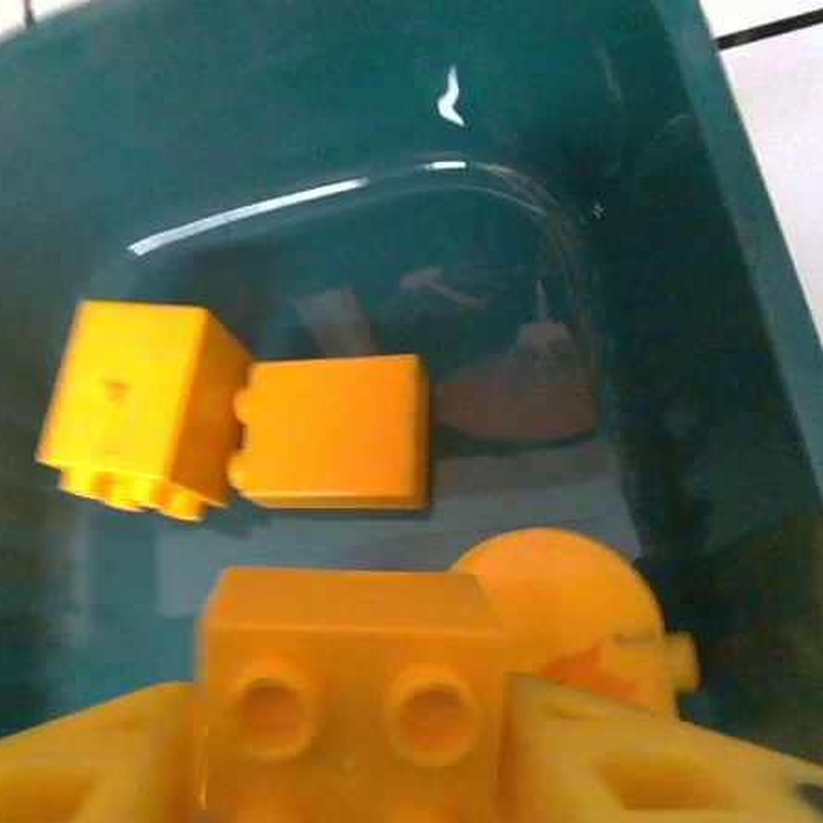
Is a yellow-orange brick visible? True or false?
True
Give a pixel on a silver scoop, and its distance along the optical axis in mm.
I can't answer that: there isn't a silver scoop in the photo.
